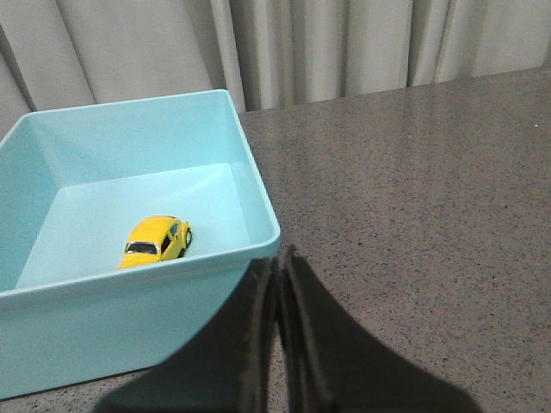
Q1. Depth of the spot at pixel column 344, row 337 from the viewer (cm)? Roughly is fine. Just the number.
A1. 8

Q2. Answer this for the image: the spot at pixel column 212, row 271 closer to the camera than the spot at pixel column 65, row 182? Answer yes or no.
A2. yes

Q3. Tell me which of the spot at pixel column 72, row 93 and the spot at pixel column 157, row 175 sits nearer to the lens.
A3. spot at pixel column 157, row 175

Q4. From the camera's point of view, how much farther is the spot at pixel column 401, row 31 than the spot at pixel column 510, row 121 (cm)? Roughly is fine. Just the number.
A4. 11

